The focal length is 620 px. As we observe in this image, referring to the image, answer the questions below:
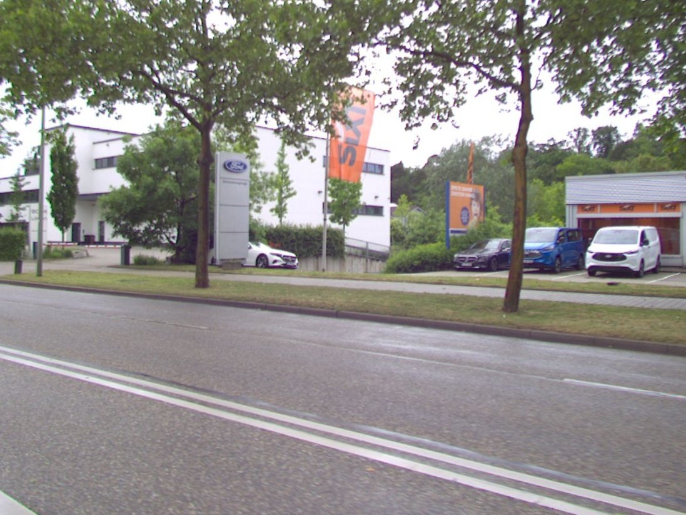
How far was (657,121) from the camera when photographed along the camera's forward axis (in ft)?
61.8

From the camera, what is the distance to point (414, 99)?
54.1ft

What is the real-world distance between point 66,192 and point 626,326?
34.3 metres

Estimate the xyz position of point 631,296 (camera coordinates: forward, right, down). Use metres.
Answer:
(15.26, 6.85, 0.88)

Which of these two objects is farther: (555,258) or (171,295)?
(555,258)

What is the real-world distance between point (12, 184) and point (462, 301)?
2577 inches

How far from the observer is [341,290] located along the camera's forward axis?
56.5ft

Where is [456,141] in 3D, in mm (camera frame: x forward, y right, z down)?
(79497, 14301, -14342)

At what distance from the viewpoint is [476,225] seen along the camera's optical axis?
1234 inches

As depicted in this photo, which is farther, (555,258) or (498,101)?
(555,258)

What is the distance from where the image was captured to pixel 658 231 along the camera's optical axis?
2768 cm

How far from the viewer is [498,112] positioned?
16373mm

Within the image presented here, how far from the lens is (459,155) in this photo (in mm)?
79173

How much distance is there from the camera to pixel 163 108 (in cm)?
1954

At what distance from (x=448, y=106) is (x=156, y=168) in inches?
598

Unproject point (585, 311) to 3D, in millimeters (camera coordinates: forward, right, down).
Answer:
(12689, 4783, 1039)

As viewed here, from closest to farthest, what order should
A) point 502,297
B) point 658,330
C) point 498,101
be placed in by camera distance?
point 658,330 < point 502,297 < point 498,101

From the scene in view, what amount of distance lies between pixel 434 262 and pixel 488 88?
16.9 meters

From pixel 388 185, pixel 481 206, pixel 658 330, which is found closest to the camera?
pixel 658 330

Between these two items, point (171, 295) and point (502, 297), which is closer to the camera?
point (502, 297)

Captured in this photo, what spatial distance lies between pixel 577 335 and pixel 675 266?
2177 cm

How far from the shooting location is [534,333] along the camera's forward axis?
417 inches

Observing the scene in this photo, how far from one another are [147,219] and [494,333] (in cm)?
1961
